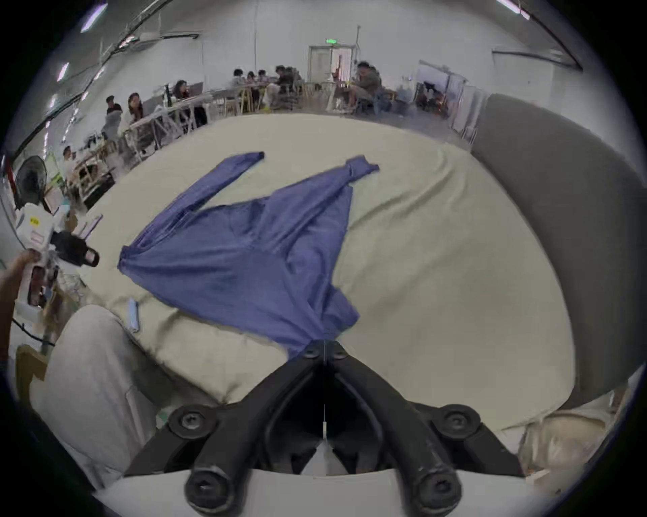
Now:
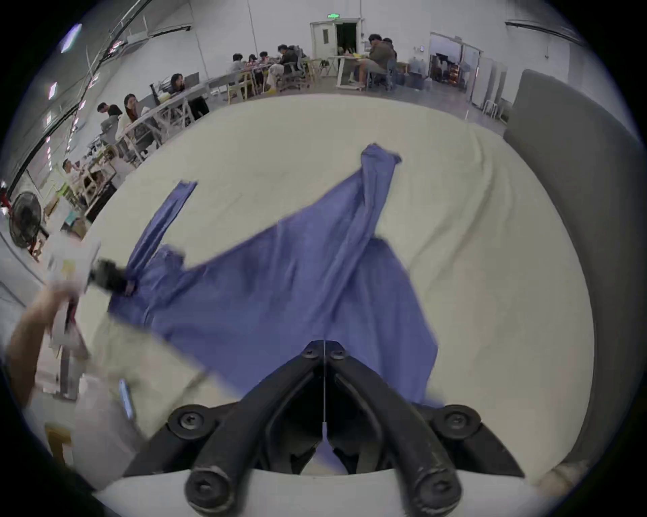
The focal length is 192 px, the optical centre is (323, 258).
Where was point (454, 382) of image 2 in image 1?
[431, 256]
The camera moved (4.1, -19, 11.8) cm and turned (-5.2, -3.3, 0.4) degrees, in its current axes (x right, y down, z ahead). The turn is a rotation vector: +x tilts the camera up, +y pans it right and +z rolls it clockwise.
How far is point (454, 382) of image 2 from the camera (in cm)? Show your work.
Match in image 1: (431, 256)
Lens distortion: too large to triangulate
Depth by eye ≈ 17.4 cm
